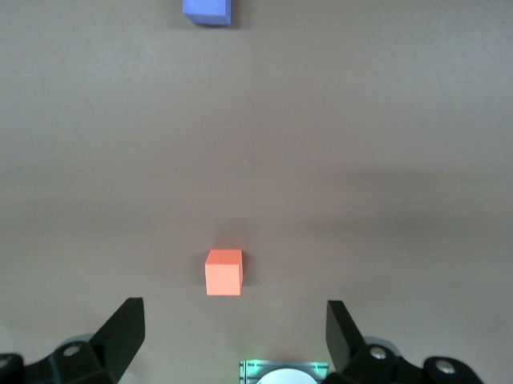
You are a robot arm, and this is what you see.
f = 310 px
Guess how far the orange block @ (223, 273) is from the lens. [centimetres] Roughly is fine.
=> 55 centimetres
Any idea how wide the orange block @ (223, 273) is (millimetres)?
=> 69 millimetres
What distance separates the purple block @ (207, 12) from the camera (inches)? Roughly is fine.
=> 17 inches
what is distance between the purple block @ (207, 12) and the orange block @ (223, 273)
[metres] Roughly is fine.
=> 0.41 metres
